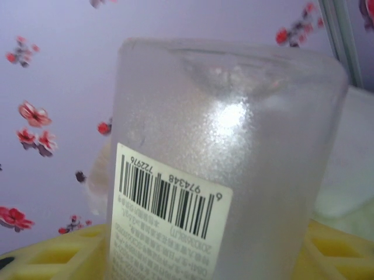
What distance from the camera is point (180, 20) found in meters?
0.475

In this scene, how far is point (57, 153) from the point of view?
592mm

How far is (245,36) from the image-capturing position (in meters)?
0.506

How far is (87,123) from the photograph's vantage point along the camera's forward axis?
564mm

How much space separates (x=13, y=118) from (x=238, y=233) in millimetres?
651

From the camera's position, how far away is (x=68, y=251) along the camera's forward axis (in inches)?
2.63

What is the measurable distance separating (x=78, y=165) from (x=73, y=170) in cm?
2.2

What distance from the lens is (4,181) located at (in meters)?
0.613

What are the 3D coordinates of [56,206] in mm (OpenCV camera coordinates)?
(-399, 200, 677)

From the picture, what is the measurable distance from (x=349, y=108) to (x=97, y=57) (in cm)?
52.4

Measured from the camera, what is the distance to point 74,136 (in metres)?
0.575

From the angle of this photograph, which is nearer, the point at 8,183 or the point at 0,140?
the point at 0,140

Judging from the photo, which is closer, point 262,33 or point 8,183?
point 262,33

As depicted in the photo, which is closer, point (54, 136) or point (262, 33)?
point (262, 33)

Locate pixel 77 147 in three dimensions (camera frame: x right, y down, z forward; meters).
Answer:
(-0.291, 0.018, 0.591)

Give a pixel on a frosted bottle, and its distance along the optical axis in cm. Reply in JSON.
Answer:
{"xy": [222, 158], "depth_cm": 5.0}

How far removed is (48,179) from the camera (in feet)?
2.059

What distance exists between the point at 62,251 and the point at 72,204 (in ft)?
2.324
